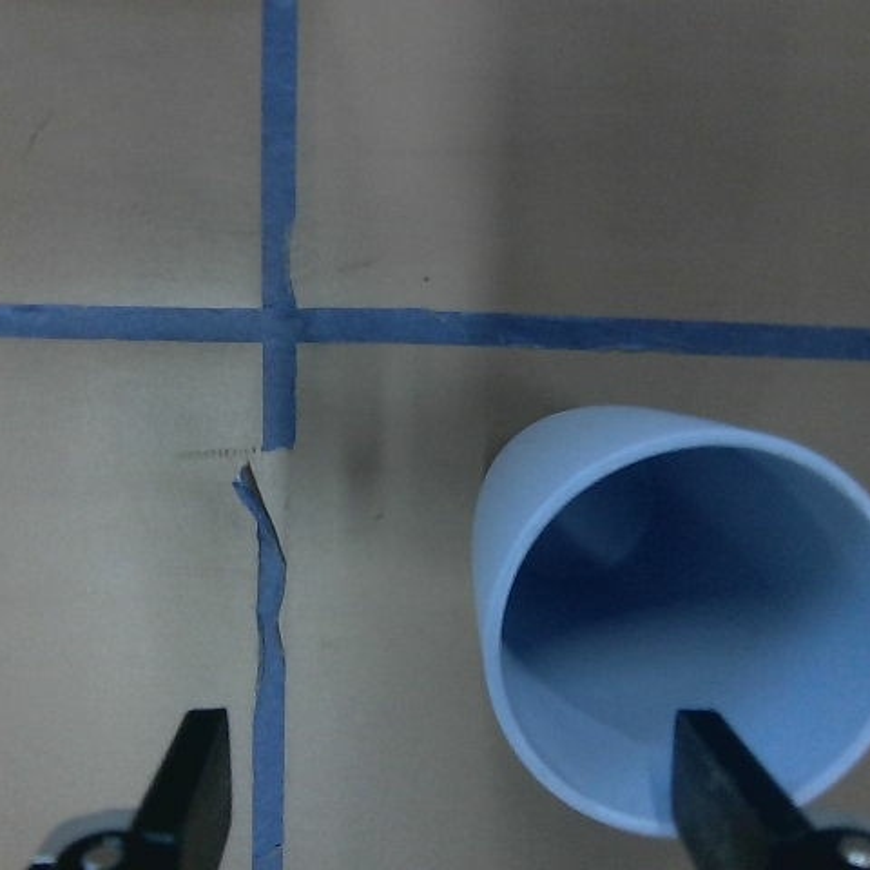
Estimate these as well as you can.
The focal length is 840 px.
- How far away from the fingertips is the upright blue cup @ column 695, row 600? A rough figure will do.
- about 10 cm
